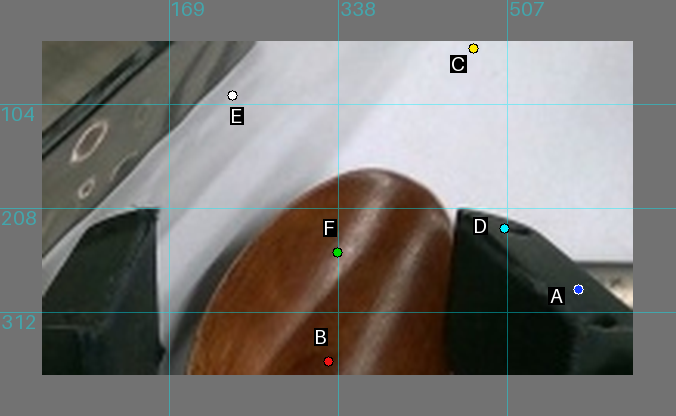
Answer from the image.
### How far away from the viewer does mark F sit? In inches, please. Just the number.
3.9

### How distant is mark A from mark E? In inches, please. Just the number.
3.7

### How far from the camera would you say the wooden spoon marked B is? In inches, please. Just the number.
3.5

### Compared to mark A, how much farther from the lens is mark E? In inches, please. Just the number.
2.9

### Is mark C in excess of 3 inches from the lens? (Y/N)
Y.

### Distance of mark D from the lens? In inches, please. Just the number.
3.7

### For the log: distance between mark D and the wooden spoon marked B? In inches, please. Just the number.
1.2

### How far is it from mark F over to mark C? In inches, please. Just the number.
4.0

